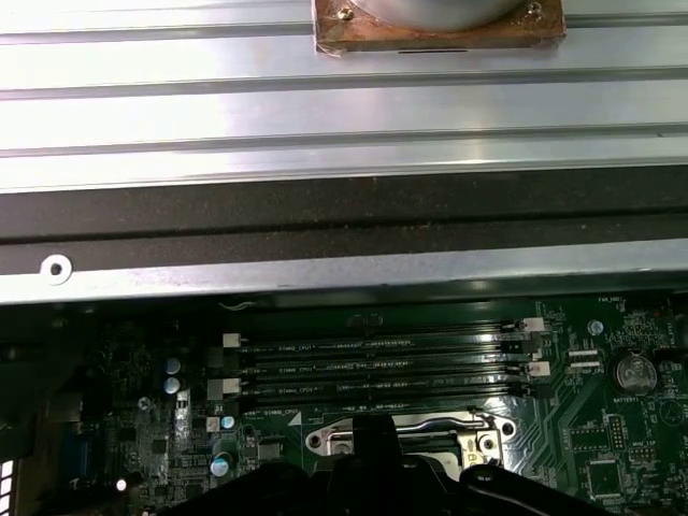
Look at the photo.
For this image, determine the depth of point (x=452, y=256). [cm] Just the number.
7.1
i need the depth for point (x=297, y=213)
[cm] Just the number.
7.0
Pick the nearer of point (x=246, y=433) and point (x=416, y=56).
point (x=246, y=433)
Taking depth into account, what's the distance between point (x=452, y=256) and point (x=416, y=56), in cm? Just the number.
23.8
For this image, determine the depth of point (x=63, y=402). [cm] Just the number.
18.2
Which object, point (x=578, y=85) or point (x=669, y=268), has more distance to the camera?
point (x=578, y=85)
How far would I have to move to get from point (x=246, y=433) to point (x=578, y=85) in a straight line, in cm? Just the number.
28.3
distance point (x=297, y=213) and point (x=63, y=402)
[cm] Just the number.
17.3
